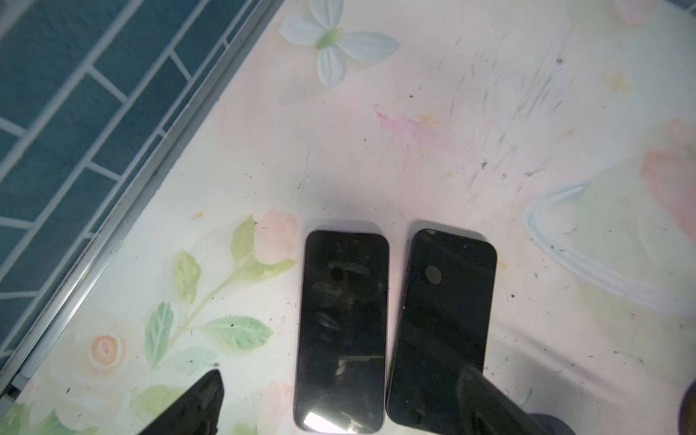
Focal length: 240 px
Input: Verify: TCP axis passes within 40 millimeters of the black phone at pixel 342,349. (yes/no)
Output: No.
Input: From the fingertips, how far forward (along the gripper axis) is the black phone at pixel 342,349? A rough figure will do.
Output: 78 millimeters.
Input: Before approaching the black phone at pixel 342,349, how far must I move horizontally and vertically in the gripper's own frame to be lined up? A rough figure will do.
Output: Right by 4 millimeters; down by 77 millimeters.
